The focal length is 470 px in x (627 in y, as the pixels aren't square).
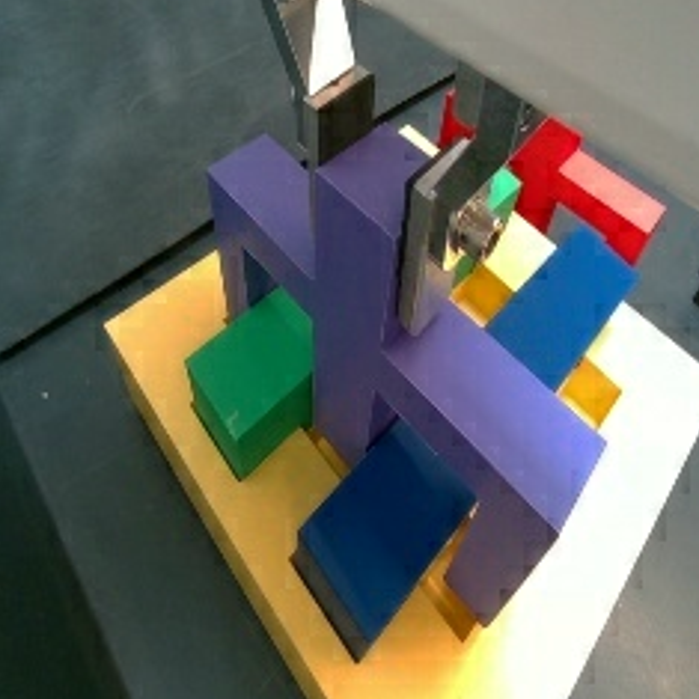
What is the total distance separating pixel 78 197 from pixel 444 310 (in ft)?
0.85

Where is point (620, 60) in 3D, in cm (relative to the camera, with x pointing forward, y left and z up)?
(5.9, -3.5, 2.8)

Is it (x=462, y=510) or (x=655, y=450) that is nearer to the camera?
(x=462, y=510)

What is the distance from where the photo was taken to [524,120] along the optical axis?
9.4 cm

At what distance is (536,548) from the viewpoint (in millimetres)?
129

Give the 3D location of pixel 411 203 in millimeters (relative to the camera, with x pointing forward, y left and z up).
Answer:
(114, -15, 27)

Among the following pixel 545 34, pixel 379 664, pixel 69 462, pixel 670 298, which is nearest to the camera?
pixel 545 34

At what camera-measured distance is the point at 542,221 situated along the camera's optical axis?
0.33m

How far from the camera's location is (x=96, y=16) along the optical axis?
300mm

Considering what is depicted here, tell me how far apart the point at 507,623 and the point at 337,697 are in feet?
0.23

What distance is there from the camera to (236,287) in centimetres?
21.0

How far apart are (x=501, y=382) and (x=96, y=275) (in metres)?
0.27

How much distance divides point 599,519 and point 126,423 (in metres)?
0.25

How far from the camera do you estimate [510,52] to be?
70 millimetres

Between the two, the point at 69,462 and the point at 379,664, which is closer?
the point at 379,664

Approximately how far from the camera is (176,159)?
331mm

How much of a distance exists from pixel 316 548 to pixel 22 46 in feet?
0.95

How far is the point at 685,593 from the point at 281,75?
1.230 feet

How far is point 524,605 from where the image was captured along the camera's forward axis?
184mm

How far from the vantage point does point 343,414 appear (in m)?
0.18

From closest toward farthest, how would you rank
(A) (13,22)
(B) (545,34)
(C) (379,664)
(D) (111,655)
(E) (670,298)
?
(B) (545,34), (C) (379,664), (D) (111,655), (A) (13,22), (E) (670,298)

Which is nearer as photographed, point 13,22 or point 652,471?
point 652,471

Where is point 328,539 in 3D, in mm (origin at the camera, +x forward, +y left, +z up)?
(161, 7, -49)
